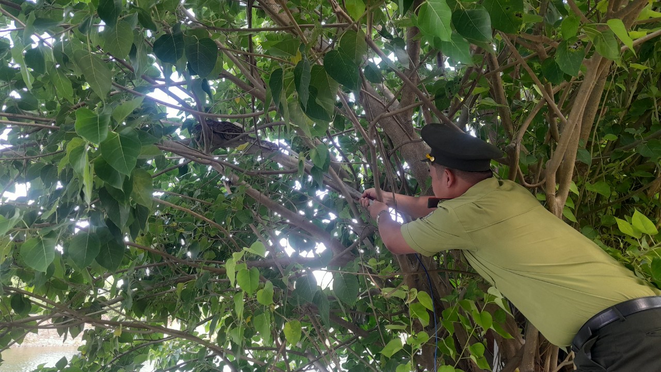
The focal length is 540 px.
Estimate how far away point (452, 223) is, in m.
1.66
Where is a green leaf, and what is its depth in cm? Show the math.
Pixel: (323, 93)
Endpoints: (319, 65), (326, 120)
Size in the image = √((326 − 319)² + (120 − 65)²) = 55 px
Real size ≈ 13.0 cm
Distance from the camera = focal length × real size ÷ size in the image = 540 × 13.0 ÷ 55 = 127.6 cm
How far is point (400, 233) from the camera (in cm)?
174.6
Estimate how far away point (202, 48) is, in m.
1.35
